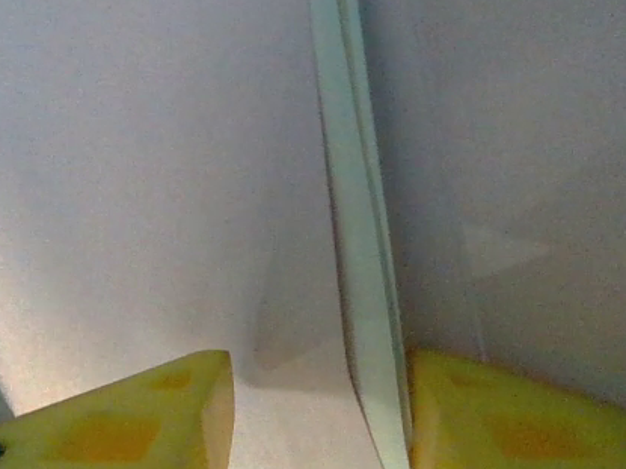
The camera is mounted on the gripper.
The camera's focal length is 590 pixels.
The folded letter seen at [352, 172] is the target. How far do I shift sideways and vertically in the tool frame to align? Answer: right: 0.2 in, up: 1.3 in
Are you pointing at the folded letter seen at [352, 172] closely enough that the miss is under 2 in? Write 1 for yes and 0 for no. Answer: 1
